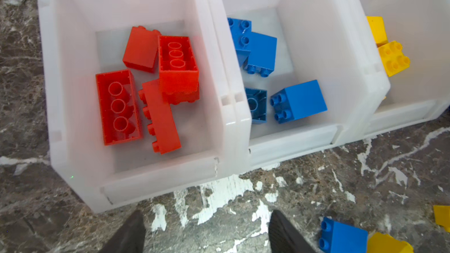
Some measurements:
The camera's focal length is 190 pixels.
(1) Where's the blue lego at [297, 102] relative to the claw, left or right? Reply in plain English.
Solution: Confirmed: right.
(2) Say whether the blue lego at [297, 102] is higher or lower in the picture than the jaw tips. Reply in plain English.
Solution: The blue lego at [297, 102] is higher in the picture.
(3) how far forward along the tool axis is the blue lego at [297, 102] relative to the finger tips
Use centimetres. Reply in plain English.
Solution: It's 11.3 centimeters.
